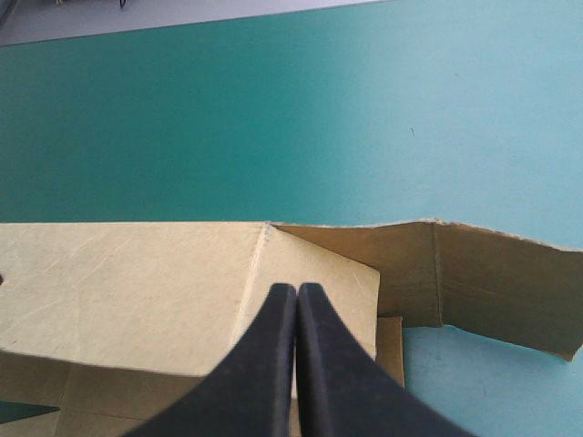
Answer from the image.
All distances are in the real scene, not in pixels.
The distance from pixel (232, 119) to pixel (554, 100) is 14 inches.
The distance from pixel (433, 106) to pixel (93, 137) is 18 inches.
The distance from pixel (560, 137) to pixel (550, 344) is 8 inches.
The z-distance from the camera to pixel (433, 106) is 20 inches.
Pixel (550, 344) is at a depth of 14 inches.
